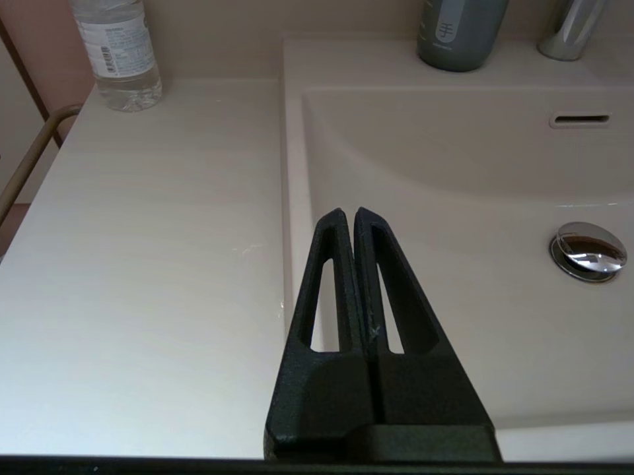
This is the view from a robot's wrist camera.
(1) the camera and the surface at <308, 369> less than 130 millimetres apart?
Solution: Yes
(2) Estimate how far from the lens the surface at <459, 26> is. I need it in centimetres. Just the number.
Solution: 40.5
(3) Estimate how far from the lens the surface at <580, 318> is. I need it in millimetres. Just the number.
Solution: 385
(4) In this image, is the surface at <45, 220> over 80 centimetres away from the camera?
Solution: No
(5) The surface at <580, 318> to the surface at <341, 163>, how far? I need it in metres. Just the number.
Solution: 0.266
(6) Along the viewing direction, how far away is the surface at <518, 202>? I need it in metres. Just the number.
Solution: 0.486
